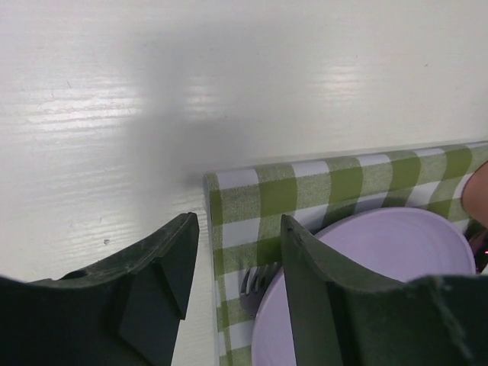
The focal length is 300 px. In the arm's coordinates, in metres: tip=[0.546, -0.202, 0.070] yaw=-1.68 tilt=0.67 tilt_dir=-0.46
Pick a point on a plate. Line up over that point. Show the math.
Plate: at (381, 259)
Spot straight below the gripper: (225, 197)
Error right in the picture ≈ 0.131 m
Error up in the picture ≈ -0.067 m
Picture right, in the arm's axes = (cos(yaw), sin(yaw)) = (cos(-1.68), sin(-1.68)) = (-0.109, -0.994)
Picture up, in the arm's axes = (-sin(yaw), cos(yaw)) = (0.994, -0.109)
Move = error right · picture right + error up · picture up = 0.131 · (-0.109, -0.994) + (-0.067) · (0.994, -0.109) = (-0.081, -0.123) m
Goal = tip + move = (0.546, -0.202) + (-0.081, -0.123) = (0.465, -0.325) m
Distance to move = √((-0.081)² + (-0.123)²) = 0.147 m
Lined up before the move (within 0.02 m)? 0.147 ≥ 0.02, so no
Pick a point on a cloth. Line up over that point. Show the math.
Cloth: at (252, 198)
Spot straight below the gripper: (225, 197)
Error right in the picture ≈ 0.017 m
Error up in the picture ≈ -0.002 m
Picture right, in the arm's axes = (cos(yaw), sin(yaw)) = (cos(-1.68), sin(-1.68)) = (-0.109, -0.994)
Picture up, in the arm's axes = (-sin(yaw), cos(yaw)) = (0.994, -0.109)
Move = error right · picture right + error up · picture up = 0.017 · (-0.109, -0.994) + (-0.002) · (0.994, -0.109) = (-0.004, -0.017) m
Goal = tip + move = (0.546, -0.202) + (-0.004, -0.017) = (0.542, -0.219) m
Distance to move = √((-0.004)² + (-0.017)²) = 0.017 m
Lined up before the move (within 0.02 m)? 0.017 < 0.02, so yes
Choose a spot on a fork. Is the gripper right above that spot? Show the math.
Fork: at (255, 278)
Spot straight below the gripper: (225, 197)
Error right in the picture ≈ 0.025 m
Error up in the picture ≈ -0.071 m
Picture right, in the arm's axes = (cos(yaw), sin(yaw)) = (cos(-1.68), sin(-1.68)) = (-0.109, -0.994)
Picture up, in the arm's axes = (-sin(yaw), cos(yaw)) = (0.994, -0.109)
Move = error right · picture right + error up · picture up = 0.025 · (-0.109, -0.994) + (-0.071) · (0.994, -0.109) = (-0.073, -0.017) m
Goal = tip + move = (0.546, -0.202) + (-0.073, -0.017) = (0.473, -0.219) m
Distance to move = √((-0.073)² + (-0.017)²) = 0.075 m
Lined up (within 0.02 m)? 0.075 ≥ 0.02, so no
